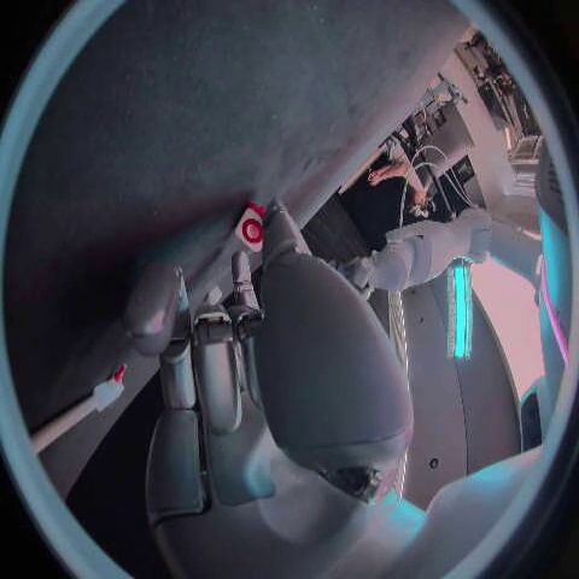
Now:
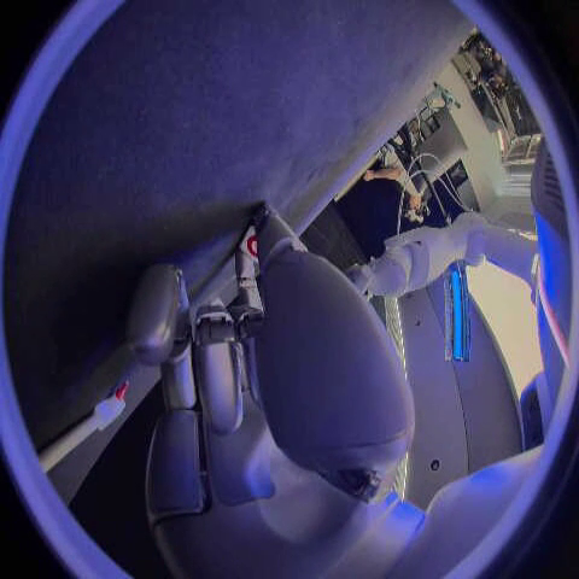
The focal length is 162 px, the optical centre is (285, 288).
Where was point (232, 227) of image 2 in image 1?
[225, 215]
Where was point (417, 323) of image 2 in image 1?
[421, 320]
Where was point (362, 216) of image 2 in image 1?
[367, 209]
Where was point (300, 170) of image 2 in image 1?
[294, 159]
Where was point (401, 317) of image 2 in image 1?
[404, 314]
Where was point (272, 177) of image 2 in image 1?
[263, 166]
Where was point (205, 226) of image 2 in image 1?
[196, 213]
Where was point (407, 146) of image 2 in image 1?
[412, 139]
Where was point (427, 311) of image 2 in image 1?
[430, 308]
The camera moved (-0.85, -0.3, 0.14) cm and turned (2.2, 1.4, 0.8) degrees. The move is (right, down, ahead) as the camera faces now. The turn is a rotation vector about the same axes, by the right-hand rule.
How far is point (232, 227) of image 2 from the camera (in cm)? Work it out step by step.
Same point in image 1: (225, 215)
Lens distortion: too large to triangulate
Depth by eye ≈ 9.7 cm
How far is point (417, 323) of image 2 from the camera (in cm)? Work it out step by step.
Same point in image 1: (421, 320)
Lens distortion: too large to triangulate
Depth by eye ≈ 157.9 cm
